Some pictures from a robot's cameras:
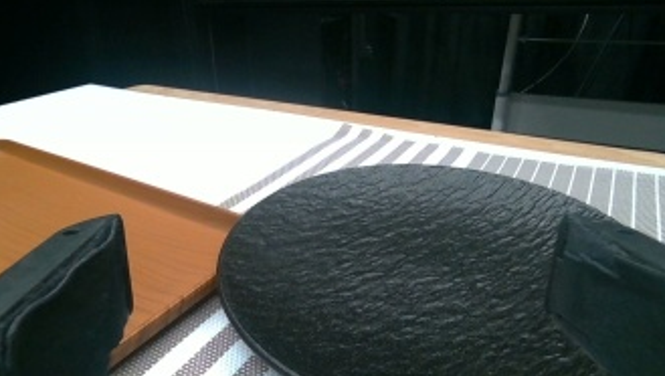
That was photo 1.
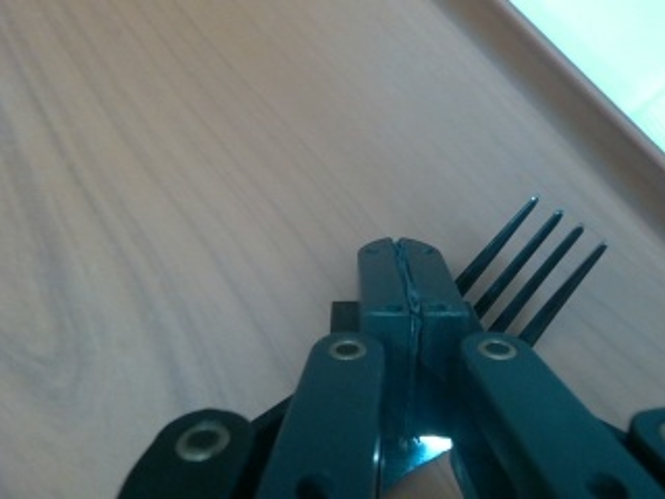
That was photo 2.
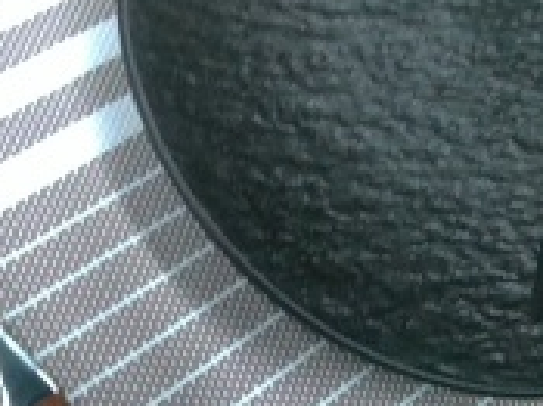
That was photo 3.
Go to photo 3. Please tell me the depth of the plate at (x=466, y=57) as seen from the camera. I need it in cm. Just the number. 21
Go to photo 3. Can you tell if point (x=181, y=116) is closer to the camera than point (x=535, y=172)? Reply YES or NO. YES.
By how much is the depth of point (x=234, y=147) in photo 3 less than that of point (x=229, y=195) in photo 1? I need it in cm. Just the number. 16
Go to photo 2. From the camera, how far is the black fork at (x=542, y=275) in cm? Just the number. 11
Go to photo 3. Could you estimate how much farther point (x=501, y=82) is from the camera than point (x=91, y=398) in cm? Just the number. 4
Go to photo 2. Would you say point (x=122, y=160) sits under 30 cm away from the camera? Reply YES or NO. YES.
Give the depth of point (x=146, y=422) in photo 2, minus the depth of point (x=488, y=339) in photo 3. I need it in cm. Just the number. -7
